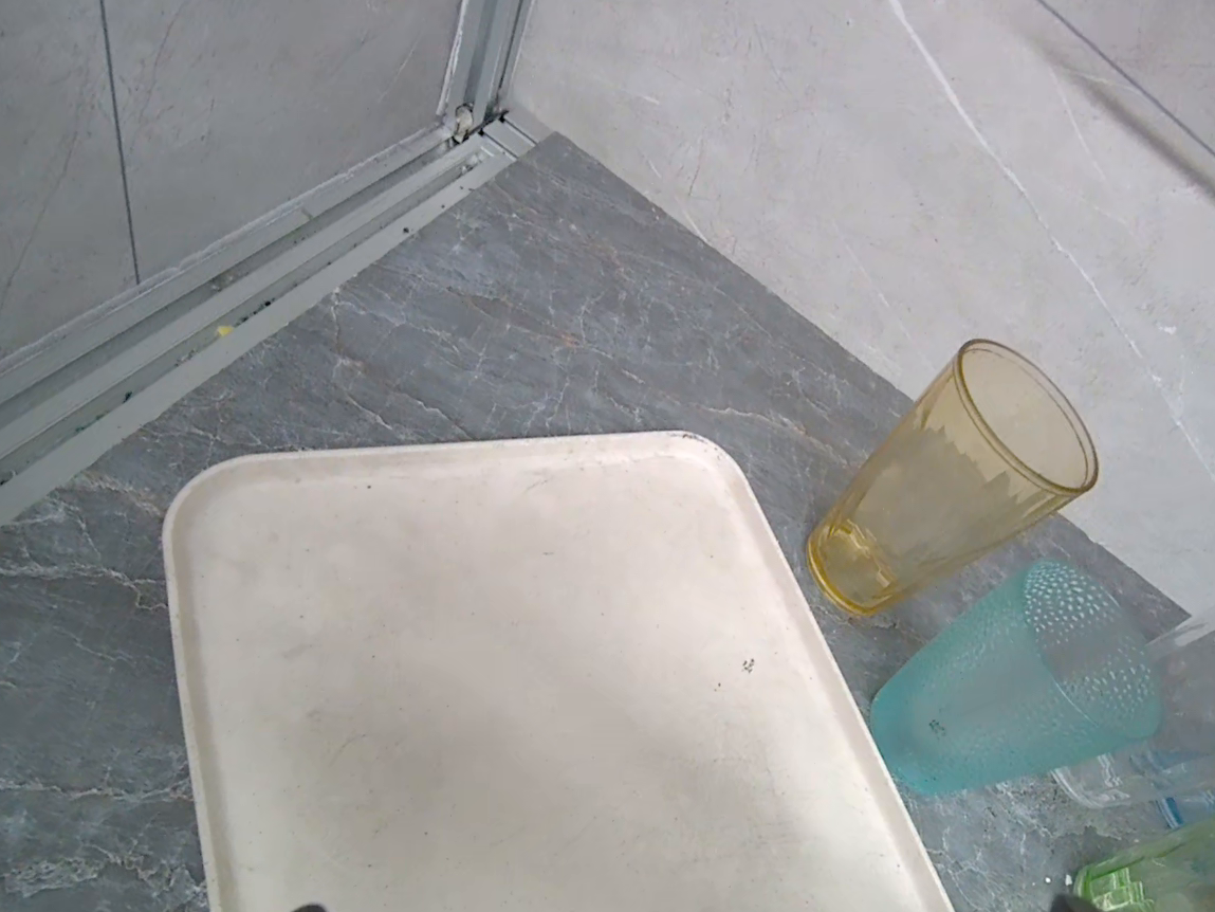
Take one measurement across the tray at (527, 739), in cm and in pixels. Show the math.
Actual size ≈ 28.8 cm
Edge pixels: (204, 858), (908, 818)
Size in the image = √((908 - 204)² + (858 - 818)²) = 705 px
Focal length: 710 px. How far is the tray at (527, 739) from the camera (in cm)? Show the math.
Distance from the camera = focal length × actual size / size in the image = 710 × 28.8 / 705 = 29.0 cm
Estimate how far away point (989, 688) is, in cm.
30.1
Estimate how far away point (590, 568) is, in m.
0.343
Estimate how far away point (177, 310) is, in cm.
36.0
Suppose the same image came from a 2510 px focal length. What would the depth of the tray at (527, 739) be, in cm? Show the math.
Distance from the camera = focal length × actual size / size in the image = 2510 × 28.8 / 705 = 102.5 cm
